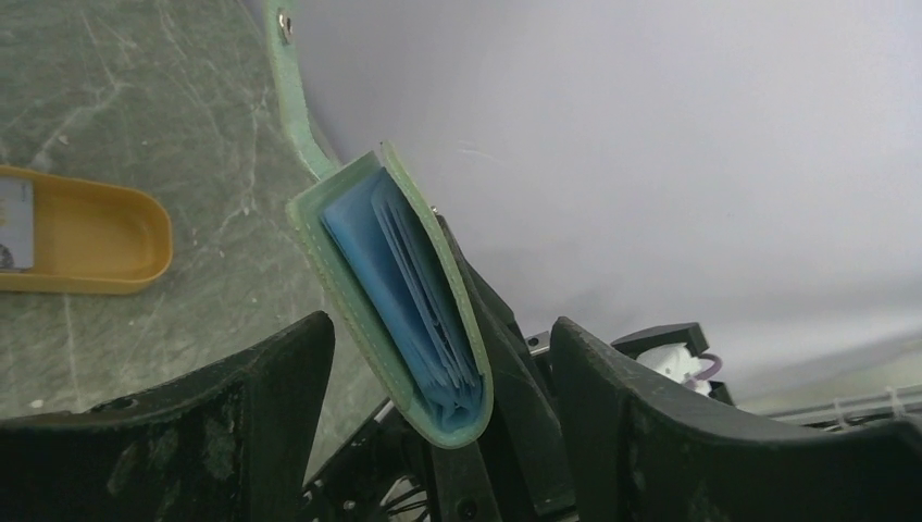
is the wallet thinner than 0.01m across
Write 1 for yes and 0 for no. 0
How long is the wallet? No need to be exact. 0.08m
